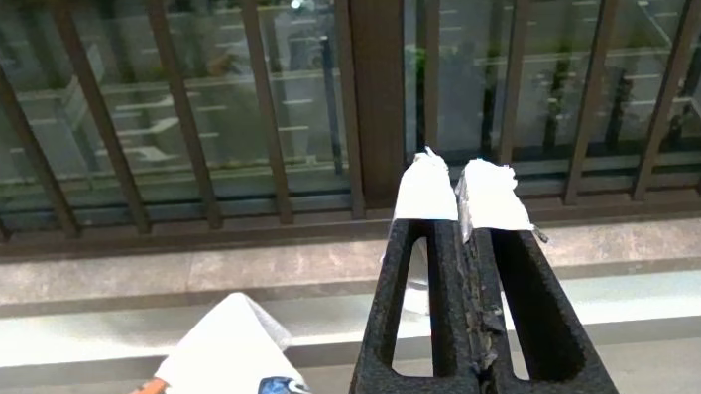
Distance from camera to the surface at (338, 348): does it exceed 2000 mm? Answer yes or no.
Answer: no
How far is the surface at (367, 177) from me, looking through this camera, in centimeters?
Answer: About 110.8 cm.
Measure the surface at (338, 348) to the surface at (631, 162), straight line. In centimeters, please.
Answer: I get 64.8 cm.
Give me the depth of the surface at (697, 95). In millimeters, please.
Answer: Estimated at 1023 mm.
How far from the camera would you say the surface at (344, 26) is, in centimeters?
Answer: Roughly 89.7 cm from the viewpoint.
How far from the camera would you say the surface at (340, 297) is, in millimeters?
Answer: 1172 mm or so.
